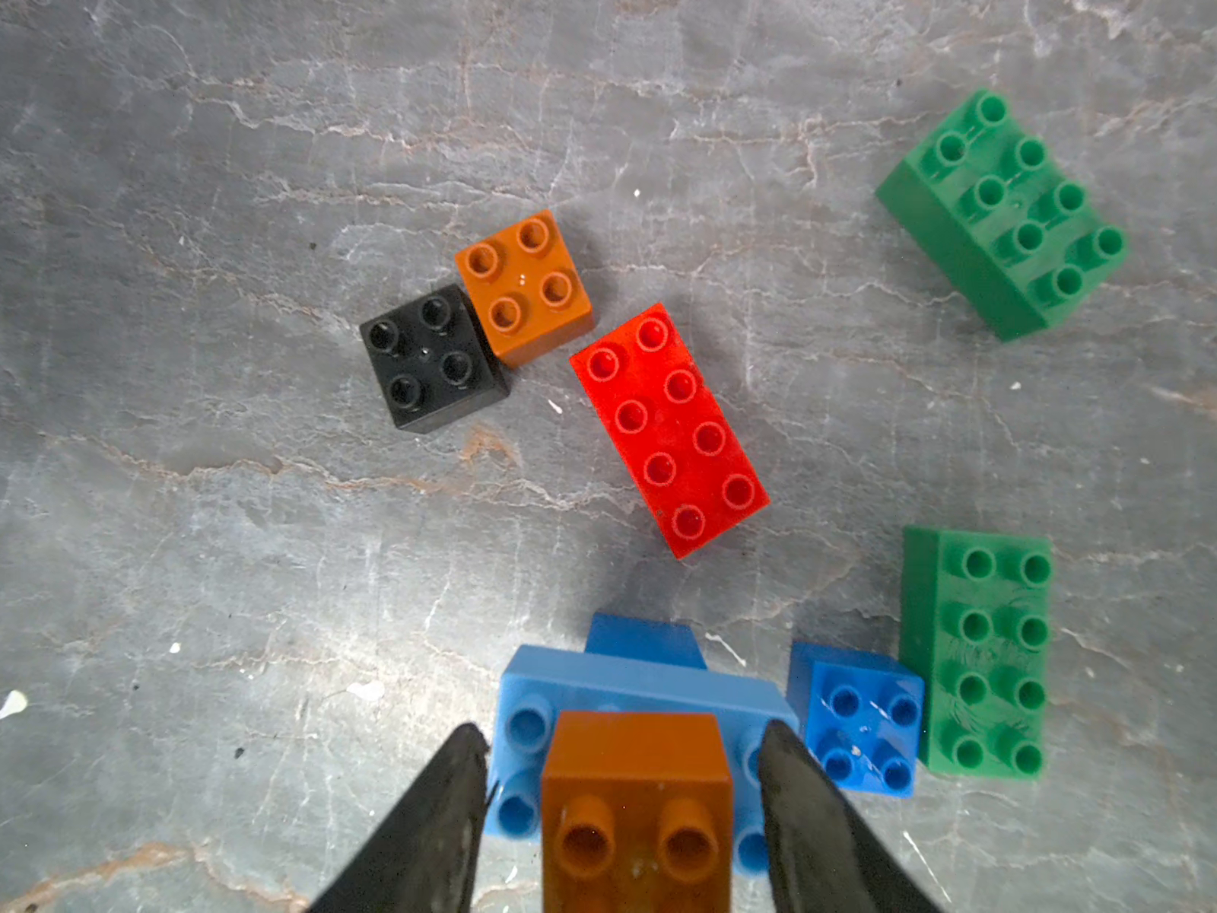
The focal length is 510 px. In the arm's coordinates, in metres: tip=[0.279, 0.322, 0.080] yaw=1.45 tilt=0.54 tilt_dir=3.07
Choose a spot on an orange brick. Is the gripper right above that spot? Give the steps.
Orange brick: at (634, 777)
Where the gripper would land: (625, 746)
Gap right in the picture ≈ 0.002 m
Gap up in the picture ≈ 0.004 m
Picture right, in the arm's axes = (cos(yaw), sin(yaw)) = (cos(1.45), sin(1.45)) = (0.121, 0.993)
Picture up, in the arm's axes = (-sin(yaw), cos(yaw)) = (-0.993, 0.121)
Move = gap right × picture right + gap up × picture up = 0.002 × (0.121, 0.993) + 0.004 × (-0.993, 0.121) = (-0.004, 0.002) m
Goal = tip + move = (0.279, 0.322) + (-0.004, 0.002) = (0.275, 0.324) m
Distance to move = √((-0.004)² + 0.002²) = 0.004 m
Lined up (within 0.02 m)? 0.004 < 0.02, so yes
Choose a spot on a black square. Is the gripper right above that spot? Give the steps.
Black square: at (436, 369)
Where the gripper would land: (625, 746)
Gap right in the picture ≈ -0.058 m
Gap up in the picture ≈ 0.078 m
Picture right, in the arm's axes = (cos(yaw), sin(yaw)) = (cos(1.45), sin(1.45)) = (0.121, 0.993)
Picture up, in the arm's axes = (-sin(yaw), cos(yaw)) = (-0.993, 0.121)
Move = gap right × picture right + gap up × picture up = -0.058 × (0.121, 0.993) + 0.078 × (-0.993, 0.121) = (-0.084, -0.048) m
Goal = tip + move = (0.279, 0.322) + (-0.084, -0.048) = (0.195, 0.274) m
Distance to move = √((-0.084)² + (-0.048)²) = 0.097 m
Lined up (within 0.02 m)? 0.097 ≥ 0.02, so no
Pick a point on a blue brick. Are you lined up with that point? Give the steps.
Blue brick: at (853, 692)
Where the gripper would land: (625, 746)
Gap right in the picture ≈ 0.061 m
Gap up in the picture ≈ -0.006 m (measured parallel to the ground, though from here the point appears above the landing spot)
Picture right, in the arm's axes = (cos(yaw), sin(yaw)) = (cos(1.45), sin(1.45)) = (0.121, 0.993)
Picture up, in the arm's axes = (-sin(yaw), cos(yaw)) = (-0.993, 0.121)
Move = gap right × picture right + gap up × picture up = 0.061 × (0.121, 0.993) + (-0.006) × (-0.993, 0.121) = (0.013, 0.060) m
Goal = tip + move = (0.279, 0.322) + (0.013, 0.060) = (0.292, 0.382) m
Distance to move = √(0.013² + 0.060²) = 0.061 m
Lined up (within 0.02 m)? 0.061 ≥ 0.02, so no
